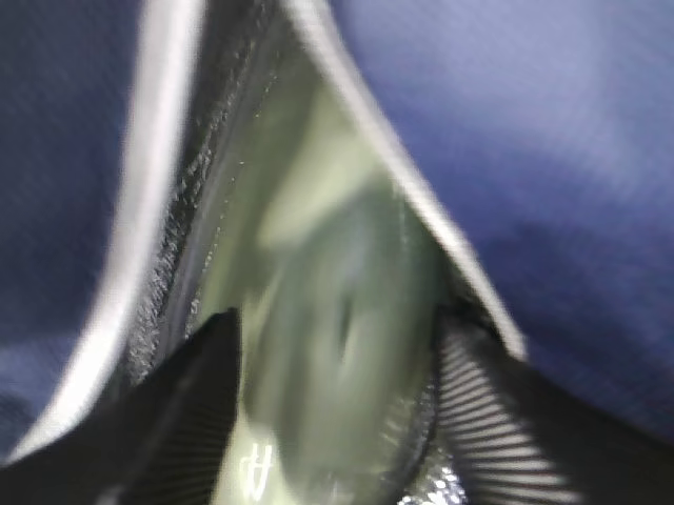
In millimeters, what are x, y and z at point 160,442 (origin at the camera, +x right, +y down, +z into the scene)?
(-24, 28, 70)

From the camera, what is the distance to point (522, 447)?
70 millimetres

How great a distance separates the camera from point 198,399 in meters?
0.09

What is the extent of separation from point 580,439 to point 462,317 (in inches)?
1.66

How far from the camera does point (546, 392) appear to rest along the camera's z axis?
0.08 m

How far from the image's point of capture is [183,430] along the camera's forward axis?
3.13 inches

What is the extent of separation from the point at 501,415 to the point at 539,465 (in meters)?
0.01

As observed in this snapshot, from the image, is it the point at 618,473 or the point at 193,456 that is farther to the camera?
the point at 193,456

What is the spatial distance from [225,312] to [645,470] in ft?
0.26

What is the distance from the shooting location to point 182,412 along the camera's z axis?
0.260 ft

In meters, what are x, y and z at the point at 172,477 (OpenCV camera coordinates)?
(-0.024, 0.034, 0.073)

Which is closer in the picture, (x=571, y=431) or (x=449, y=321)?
(x=571, y=431)

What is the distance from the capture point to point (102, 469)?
0.06 m

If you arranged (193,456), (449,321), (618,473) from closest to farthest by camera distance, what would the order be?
(618,473), (193,456), (449,321)

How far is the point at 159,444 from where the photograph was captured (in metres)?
0.07

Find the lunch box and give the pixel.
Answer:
(337, 348)

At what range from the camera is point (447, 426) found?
10.7cm
